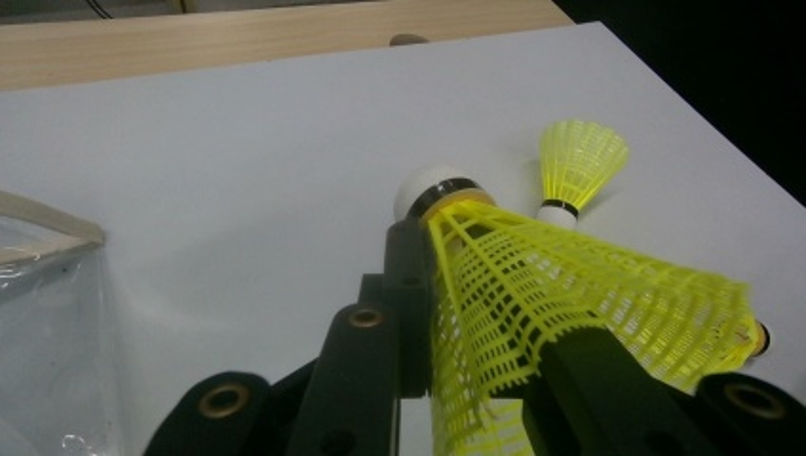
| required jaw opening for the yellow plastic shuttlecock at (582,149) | 0.050 m |
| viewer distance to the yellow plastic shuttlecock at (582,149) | 0.283 m |
